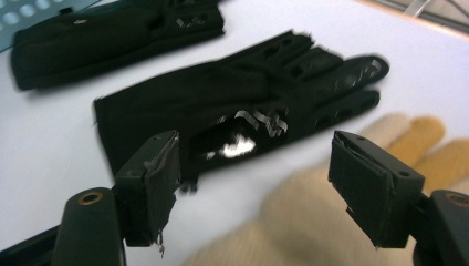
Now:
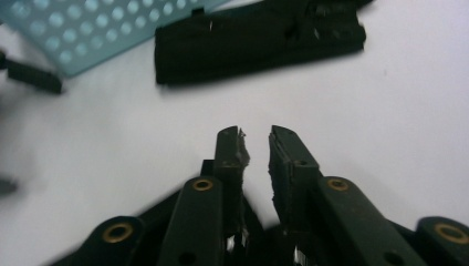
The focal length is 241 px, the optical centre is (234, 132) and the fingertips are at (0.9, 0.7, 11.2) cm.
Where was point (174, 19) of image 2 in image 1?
[39, 21]
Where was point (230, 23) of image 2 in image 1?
[94, 20]
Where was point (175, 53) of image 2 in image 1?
[35, 56]
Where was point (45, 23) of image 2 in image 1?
out of view
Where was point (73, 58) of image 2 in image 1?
out of view
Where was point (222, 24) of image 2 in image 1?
[87, 21]
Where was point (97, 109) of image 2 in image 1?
out of view
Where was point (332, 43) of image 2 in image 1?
[195, 30]
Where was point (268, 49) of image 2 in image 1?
[134, 41]
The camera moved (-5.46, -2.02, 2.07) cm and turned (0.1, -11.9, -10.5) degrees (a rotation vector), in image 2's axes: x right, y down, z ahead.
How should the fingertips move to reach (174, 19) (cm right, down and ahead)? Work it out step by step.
Match in image 1: (39, 21)
Lens distortion: small
With the camera's turn undone = (39, 21) rotated by (-0.1, 11.9, 10.5) degrees = (130, 9)
Disparity in x = 130 - 174 = -44 px
Pixels from centre = 130 - 234 = -104 px
Depth = (focal length * move right - pixels from centre * move ahead) / disparity = (241 * (-5.46) - (-104) * 2.07) / (-44) = (-1315.86 - (-215.28)) / (-44) = -1100.58 / (-44) = 25.0 cm
Right of the camera = (x - centre x) * depth / focal length = (174 - 234) * 25.0 / 241 = -6.2 cm
Down from the camera = (y - centre y) * depth / focal length = (19 - 132) * 25.0 / 241 = -11.7 cm
From the fingertips = (right, down, depth) - fingertips = (-6.2, -11.7, 25.0) - (0.9, 0.7, 11.2) = (-7.1, -12.4, 13.8) cm
Between the fingers? no
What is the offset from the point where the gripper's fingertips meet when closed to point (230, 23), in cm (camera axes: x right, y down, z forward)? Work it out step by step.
Match in image 1: (94, 20)
Lens distortion: small
With the camera's turn undone = (94, 20) rotated by (-0.1, 11.9, 10.5) degrees = (174, 12)
Disparity in x = 174 - 230 = -56 px
Pixels from centre = 174 - 234 = -60 px
Depth = (focal length * move right - pixels from centre * move ahead) / disparity = (241 * (-5.46) - (-60) * 2.07) / (-56) = (-1315.86 - (-124.2)) / (-56) = -1191.66 / (-56) = 21.3 cm
Right of the camera = (x - centre x) * depth / focal length = (230 - 234) * 21.3 / 241 = -0.4 cm
Down from the camera = (y - centre y) * depth / focal length = (23 - 132) * 21.3 / 241 = -9.6 cm
From the fingertips = (right, down, depth) - fingertips = (-0.4, -9.6, 21.3) - (0.9, 0.7, 11.2) = (-1.3, -10.3, 10.1) cm
Between the fingers? no
